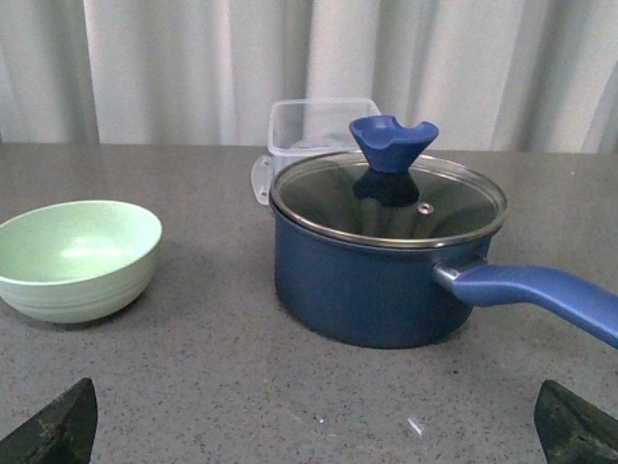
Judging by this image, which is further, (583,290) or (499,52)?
(499,52)

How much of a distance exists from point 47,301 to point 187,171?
0.357 meters

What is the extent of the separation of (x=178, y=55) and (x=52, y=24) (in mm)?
169

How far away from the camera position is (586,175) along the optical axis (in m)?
0.708

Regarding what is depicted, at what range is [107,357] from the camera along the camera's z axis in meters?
0.350

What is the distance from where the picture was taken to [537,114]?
81.5cm

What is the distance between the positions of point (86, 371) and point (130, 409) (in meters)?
0.051

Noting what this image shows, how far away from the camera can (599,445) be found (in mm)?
84

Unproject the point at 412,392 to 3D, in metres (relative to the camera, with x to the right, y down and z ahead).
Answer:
(0.065, 0.102, 0.337)

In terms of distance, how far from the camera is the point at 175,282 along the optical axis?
439 mm

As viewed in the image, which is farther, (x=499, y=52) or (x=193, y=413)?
(x=499, y=52)

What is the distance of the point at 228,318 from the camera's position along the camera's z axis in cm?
39.7

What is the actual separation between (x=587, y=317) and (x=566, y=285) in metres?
0.023

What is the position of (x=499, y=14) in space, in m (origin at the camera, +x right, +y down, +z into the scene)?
(0.234, -0.269, 0.701)

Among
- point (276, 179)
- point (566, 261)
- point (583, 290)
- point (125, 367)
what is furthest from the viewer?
point (566, 261)

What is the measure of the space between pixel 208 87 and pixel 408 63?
279mm

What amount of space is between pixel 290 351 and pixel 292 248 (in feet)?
0.235

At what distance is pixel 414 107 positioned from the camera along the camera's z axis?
784 millimetres

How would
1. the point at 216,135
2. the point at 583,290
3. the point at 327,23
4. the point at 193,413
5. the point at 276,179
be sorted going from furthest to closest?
the point at 216,135, the point at 327,23, the point at 276,179, the point at 193,413, the point at 583,290

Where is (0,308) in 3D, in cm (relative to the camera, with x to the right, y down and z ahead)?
(-24.2, 5.9, 39.4)

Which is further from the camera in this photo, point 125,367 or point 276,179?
point 276,179

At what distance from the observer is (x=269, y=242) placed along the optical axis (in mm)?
512

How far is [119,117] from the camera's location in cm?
75.3
